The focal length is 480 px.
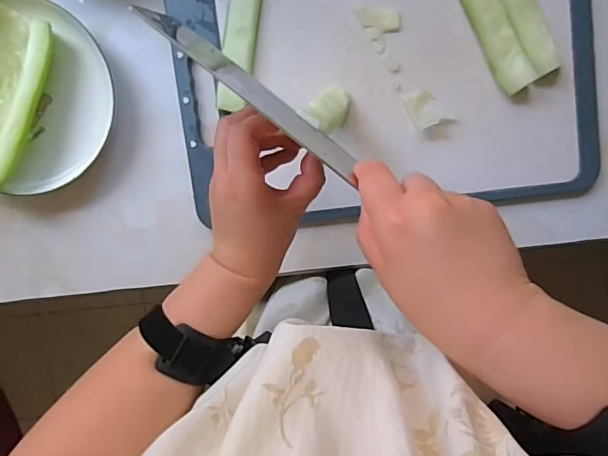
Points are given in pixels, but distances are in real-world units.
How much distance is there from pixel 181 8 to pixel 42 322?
1.22m

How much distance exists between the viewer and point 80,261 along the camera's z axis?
554 millimetres

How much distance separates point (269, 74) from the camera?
50.2 cm

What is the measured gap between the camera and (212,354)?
35.0 centimetres

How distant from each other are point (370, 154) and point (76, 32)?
12.78 inches

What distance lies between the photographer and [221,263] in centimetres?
35.3

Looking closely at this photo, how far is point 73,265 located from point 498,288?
1.560 ft

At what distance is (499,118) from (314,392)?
37.4 centimetres

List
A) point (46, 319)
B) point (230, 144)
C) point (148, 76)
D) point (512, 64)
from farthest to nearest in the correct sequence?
point (46, 319) > point (148, 76) > point (512, 64) > point (230, 144)

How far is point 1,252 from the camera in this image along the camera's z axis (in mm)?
562

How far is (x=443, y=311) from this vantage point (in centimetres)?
24.1

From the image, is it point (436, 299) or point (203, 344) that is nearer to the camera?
point (436, 299)

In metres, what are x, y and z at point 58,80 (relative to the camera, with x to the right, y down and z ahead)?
(-0.256, -0.156, 0.529)

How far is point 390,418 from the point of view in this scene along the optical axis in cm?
22.2

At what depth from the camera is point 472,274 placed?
0.24 meters

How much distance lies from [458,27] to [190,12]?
275 mm

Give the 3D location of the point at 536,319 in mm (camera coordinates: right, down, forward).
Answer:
(117, 46, 231)

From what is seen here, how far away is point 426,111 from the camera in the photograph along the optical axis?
0.49 meters

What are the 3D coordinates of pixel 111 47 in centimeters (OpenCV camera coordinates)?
(-19.6, -18.5, 51.0)

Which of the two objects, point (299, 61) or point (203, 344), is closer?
point (203, 344)

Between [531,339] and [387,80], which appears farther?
[387,80]

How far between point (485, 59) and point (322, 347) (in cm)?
37.0

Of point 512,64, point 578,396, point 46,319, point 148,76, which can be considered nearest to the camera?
point 578,396
